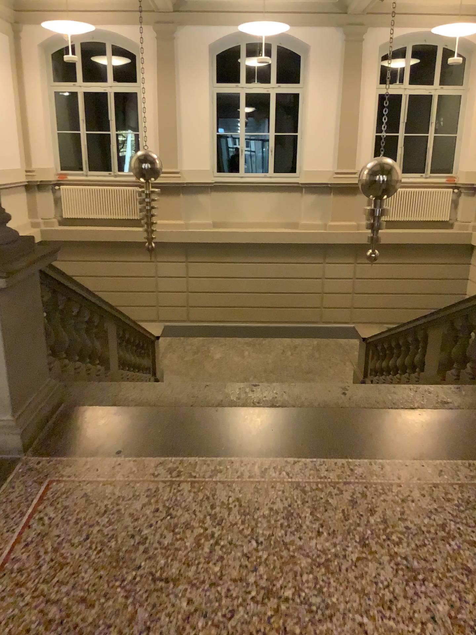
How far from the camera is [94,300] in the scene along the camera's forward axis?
422cm

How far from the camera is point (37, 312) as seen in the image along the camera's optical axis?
2.64 metres

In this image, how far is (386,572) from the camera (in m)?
1.80

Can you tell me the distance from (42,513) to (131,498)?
0.35 metres

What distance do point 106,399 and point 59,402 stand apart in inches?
10.2

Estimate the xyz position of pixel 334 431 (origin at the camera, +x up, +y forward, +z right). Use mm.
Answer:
(-630, 2744, 509)

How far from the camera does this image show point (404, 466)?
8.00 ft

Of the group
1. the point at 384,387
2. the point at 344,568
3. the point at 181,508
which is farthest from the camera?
the point at 384,387

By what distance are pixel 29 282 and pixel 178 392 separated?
1109 millimetres

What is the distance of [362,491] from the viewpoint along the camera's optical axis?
225 cm

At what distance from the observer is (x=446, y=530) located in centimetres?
202

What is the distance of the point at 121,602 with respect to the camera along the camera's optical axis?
1.67 meters

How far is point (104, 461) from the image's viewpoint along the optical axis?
2.44 m

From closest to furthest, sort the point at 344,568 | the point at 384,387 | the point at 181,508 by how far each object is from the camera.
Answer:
the point at 344,568
the point at 181,508
the point at 384,387

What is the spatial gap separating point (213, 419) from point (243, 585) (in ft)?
3.77

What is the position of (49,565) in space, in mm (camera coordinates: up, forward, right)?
(-880, 1819, -647)

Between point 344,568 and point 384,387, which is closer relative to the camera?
point 344,568

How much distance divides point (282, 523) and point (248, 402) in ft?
3.38

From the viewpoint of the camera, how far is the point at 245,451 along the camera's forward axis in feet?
8.52

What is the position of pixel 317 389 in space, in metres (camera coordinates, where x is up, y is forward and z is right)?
(-0.49, 3.26, 0.50)

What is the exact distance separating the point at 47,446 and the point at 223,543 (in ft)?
3.59
